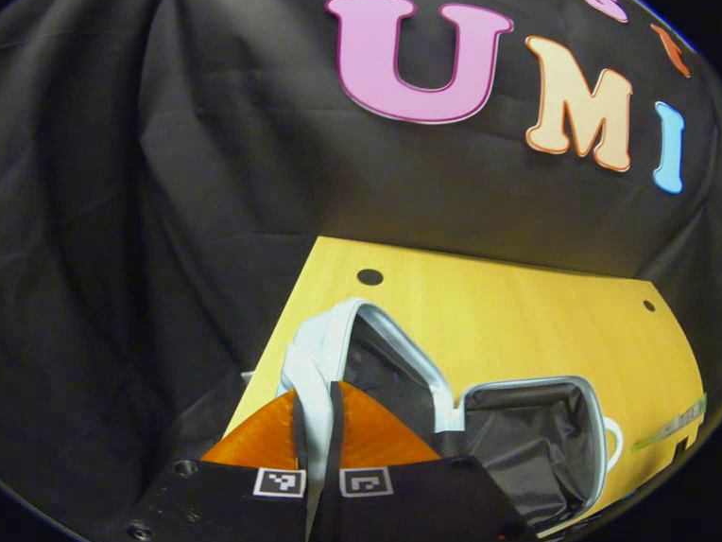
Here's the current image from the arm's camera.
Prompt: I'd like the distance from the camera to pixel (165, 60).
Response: The depth is 36.5 cm.

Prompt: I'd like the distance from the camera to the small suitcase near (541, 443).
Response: The depth is 29.7 cm.

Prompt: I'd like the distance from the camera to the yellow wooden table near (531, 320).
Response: The depth is 52.5 cm.

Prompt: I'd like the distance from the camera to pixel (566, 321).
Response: The depth is 52.5 cm.

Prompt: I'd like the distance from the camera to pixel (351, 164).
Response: The depth is 56.4 cm.

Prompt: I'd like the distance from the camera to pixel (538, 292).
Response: The depth is 59.5 cm.

